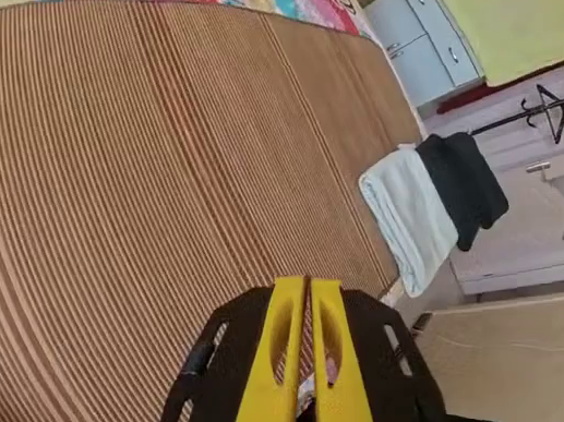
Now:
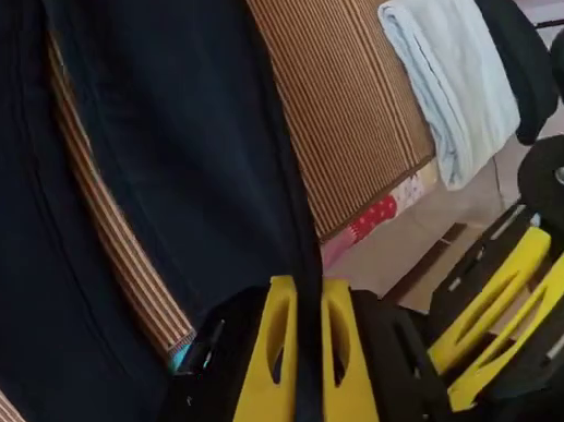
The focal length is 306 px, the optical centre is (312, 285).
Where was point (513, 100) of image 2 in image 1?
[451, 223]
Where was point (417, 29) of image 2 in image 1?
[383, 189]
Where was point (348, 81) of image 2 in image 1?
[345, 234]
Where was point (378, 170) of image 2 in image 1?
[365, 288]
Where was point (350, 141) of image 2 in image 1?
[348, 272]
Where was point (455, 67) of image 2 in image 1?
[408, 212]
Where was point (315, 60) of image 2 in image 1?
[327, 224]
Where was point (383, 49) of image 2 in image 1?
[363, 208]
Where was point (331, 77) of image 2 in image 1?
[335, 234]
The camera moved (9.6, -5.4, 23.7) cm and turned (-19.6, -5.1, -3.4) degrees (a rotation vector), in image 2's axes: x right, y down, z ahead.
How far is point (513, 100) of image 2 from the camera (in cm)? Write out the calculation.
Same point in image 1: (451, 223)
Lens distortion: too large to triangulate
Depth by eye ≈ 49.5 cm
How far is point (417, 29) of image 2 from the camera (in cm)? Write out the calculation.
Same point in image 1: (383, 189)
Lens distortion: too large to triangulate
Depth by eye ≈ 35.2 cm
